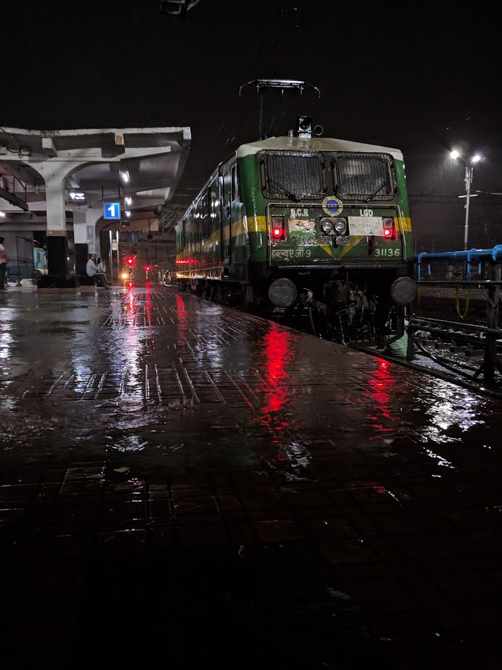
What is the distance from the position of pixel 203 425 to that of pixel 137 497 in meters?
1.10

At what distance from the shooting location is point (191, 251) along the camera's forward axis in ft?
63.1

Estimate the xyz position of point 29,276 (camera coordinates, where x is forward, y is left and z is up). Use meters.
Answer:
(39.06, 15.93, 4.19)

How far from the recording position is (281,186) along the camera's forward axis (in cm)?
946

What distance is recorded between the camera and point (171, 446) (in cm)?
306

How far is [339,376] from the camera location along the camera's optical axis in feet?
16.1

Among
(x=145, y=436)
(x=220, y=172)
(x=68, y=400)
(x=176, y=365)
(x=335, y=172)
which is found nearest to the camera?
(x=145, y=436)

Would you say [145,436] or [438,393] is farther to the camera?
[438,393]

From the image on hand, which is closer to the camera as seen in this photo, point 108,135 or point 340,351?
point 340,351

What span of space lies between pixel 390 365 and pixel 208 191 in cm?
999

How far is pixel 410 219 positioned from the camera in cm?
984

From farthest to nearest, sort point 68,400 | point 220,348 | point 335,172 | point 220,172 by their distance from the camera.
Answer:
point 220,172 > point 335,172 > point 220,348 > point 68,400

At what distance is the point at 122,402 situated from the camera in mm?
3998

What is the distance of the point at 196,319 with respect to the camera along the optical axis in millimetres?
10094

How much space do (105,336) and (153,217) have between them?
3328 centimetres

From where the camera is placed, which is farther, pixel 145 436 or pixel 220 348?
pixel 220 348

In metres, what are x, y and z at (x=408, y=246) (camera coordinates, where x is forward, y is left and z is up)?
(9.71, -2.82, 1.58)

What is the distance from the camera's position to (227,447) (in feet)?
10.0

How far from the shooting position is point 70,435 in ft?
10.6

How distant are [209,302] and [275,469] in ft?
42.3

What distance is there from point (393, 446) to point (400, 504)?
75 cm

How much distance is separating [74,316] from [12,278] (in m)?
31.4

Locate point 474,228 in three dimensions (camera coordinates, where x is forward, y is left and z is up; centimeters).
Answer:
(5350, -2197, 1046)
